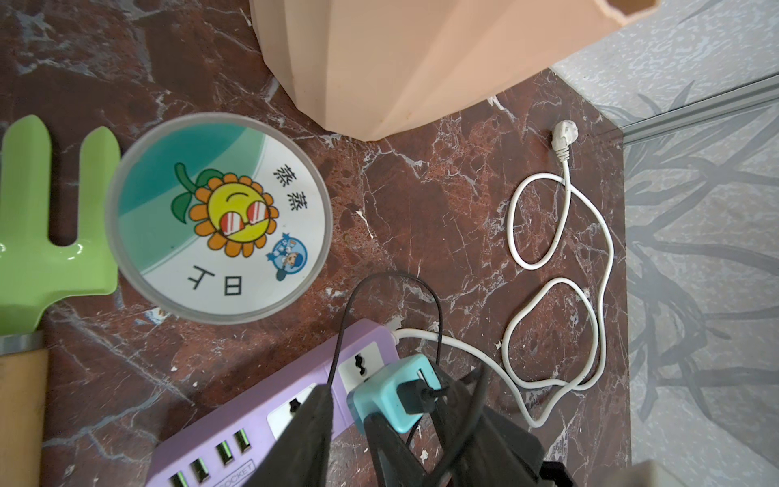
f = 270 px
Input: After rotating the image a quarter turn to the right, would the teal charger at (391, 395) sit below or above the purple power strip at (252, 413)?
Output: Below
Input: Which way would a fan aimed from the purple power strip at (252, 413) at the teal charger at (391, 395) push the air, left or right as seen by the camera?
Output: Right
